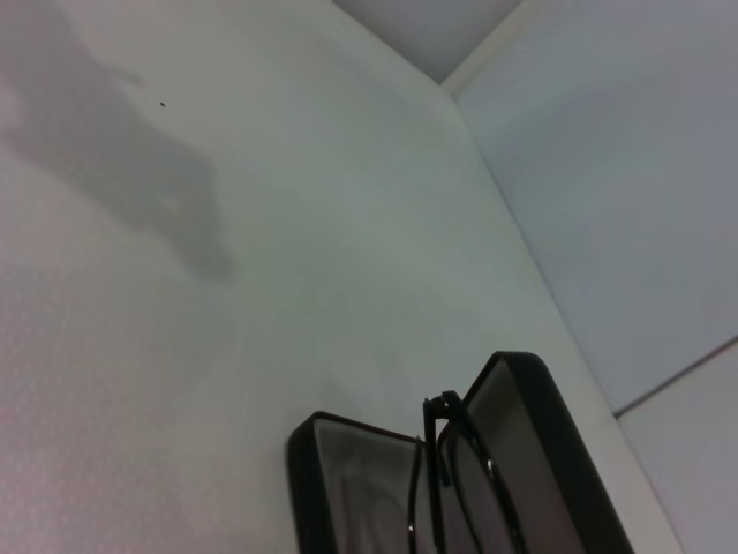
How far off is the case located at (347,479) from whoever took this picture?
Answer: 225 mm
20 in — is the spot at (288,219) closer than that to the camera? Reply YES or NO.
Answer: YES
